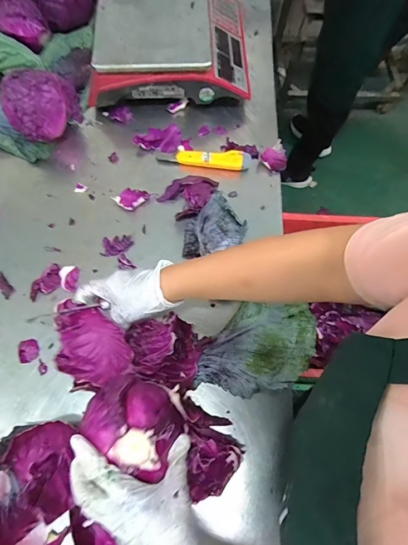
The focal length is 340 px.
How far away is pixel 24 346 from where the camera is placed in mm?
526

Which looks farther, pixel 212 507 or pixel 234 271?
pixel 212 507

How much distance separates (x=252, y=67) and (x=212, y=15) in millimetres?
125

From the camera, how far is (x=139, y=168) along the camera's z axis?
2.206 feet

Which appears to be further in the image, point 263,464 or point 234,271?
point 263,464

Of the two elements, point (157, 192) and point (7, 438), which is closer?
point (7, 438)

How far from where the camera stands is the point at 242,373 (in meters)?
0.524

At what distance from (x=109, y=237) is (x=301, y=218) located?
1.735 ft

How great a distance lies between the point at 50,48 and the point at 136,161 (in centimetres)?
32.5

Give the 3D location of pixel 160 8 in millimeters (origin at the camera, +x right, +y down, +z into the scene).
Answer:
(-85, -499, 677)

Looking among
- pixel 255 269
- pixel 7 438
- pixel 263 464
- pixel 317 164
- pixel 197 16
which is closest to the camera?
pixel 255 269

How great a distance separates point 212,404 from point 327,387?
0.263 metres

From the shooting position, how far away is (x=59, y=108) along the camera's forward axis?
0.624 meters

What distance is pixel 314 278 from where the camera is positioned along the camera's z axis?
376 millimetres

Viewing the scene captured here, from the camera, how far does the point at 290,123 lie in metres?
1.674

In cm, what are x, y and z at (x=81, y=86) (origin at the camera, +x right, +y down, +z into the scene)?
(-25.0, -37.5, 70.7)

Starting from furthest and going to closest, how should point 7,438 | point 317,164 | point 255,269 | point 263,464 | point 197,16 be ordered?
point 317,164 → point 197,16 → point 263,464 → point 7,438 → point 255,269

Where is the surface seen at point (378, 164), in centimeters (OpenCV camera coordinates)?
(81.7, -50.0, 167.5)

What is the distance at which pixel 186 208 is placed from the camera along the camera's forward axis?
2.056ft

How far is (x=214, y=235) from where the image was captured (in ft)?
1.863

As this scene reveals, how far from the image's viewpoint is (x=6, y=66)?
67.0 cm

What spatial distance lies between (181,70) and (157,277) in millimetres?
402

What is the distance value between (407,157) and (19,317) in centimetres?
177.4
